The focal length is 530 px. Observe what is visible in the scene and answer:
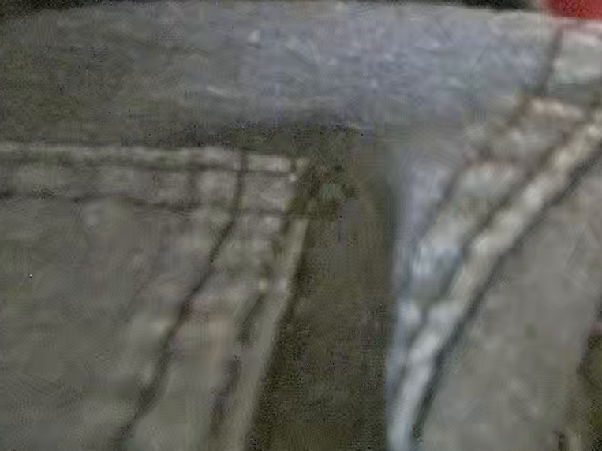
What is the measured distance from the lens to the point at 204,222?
7.5cm

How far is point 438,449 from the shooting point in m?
0.05

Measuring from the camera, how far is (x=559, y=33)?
0.07m

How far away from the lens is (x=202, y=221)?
2.95 inches
